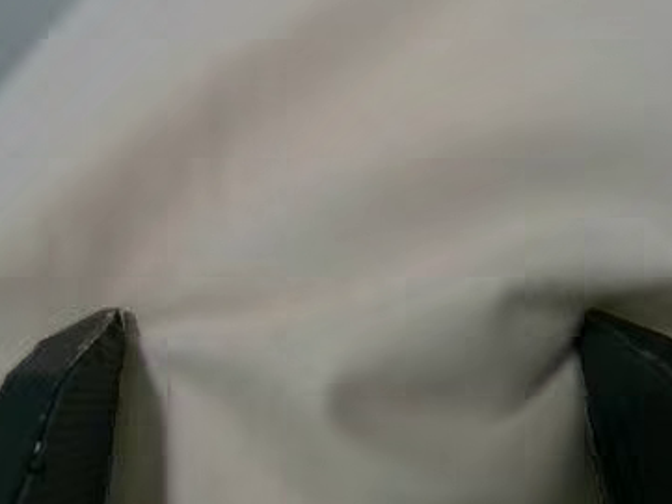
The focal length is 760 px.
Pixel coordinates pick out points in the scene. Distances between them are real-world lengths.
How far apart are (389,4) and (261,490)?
0.08 metres

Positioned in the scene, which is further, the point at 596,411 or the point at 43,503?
the point at 596,411

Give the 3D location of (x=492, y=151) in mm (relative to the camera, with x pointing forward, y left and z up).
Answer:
(101, -20, 13)

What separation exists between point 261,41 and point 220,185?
0.093ft

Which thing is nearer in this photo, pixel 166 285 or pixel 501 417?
pixel 501 417

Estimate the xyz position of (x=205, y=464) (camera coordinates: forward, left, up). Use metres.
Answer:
(0.099, 0.017, -0.028)

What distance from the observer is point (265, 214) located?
110mm

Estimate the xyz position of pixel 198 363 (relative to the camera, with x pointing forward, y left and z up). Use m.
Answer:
(0.104, 0.019, -0.015)

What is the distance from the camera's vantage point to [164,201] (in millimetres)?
118

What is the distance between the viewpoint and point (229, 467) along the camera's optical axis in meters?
0.10

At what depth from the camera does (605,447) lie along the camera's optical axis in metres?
0.10

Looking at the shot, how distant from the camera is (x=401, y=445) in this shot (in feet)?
0.28

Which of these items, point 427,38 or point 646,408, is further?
point 427,38

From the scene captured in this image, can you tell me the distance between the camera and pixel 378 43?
118 mm

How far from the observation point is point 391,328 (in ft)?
0.29

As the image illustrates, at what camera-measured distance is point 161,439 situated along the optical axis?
4.06 inches

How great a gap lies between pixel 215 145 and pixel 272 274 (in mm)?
26

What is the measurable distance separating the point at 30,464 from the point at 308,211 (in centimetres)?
5.0

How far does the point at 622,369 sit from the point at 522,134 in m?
0.03

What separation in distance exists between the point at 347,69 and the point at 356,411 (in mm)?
56

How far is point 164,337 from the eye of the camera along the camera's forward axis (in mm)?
109
